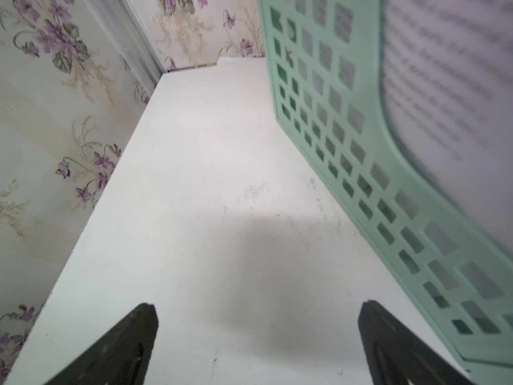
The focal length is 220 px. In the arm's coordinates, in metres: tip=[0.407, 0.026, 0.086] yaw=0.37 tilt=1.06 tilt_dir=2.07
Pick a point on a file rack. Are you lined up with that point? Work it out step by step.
File rack: at (338, 140)
Where the gripper would land if lowered straight down: (282, 322)
Gap right in the picture ≈ 0.054 m
Gap up in the picture ≈ 0.099 m
Picture right, in the arm's axes = (cos(yaw), sin(yaw)) = (cos(0.37), sin(0.37)) = (0.932, 0.362)
Picture up, in the arm's axes = (-sin(yaw), cos(yaw)) = (-0.362, 0.932)
Move = gap right · picture right + gap up · picture up = 0.054 · (0.932, 0.362) + 0.099 · (-0.362, 0.932) = (0.014, 0.112) m
Goal = tip + move = (0.407, 0.026) + (0.014, 0.112) = (0.421, 0.138) m
Distance to move = √(0.014² + 0.112²) = 0.113 m
Lined up (within 0.02 m)? 0.113 ≥ 0.02, so no
